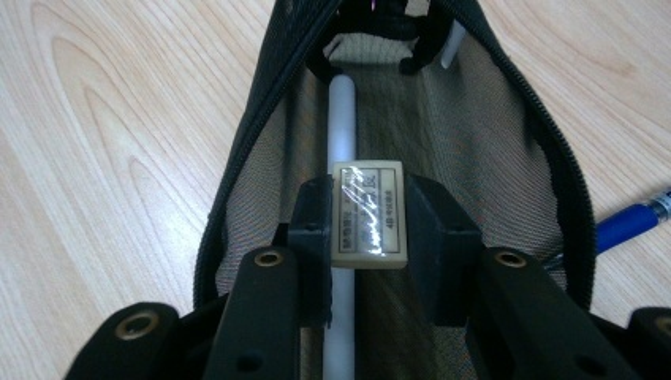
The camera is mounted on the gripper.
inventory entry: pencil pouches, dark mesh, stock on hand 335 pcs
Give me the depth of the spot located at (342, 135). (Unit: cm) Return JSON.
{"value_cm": 15.9}
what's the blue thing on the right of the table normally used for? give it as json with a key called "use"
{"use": "writing"}
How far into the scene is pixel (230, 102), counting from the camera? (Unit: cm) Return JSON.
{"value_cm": 17.5}
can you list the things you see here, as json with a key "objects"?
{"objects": ["small cream block with a printed label", "open dark zippered pouch", "white stick-like item", "blue pen", "black gripper", "light wood-grain table"]}
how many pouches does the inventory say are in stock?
335 pcs
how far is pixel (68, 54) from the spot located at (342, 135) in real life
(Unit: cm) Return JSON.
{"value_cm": 15.8}
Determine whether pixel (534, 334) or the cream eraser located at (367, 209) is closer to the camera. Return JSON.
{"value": "pixel (534, 334)"}
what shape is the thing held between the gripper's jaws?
a rectangular block
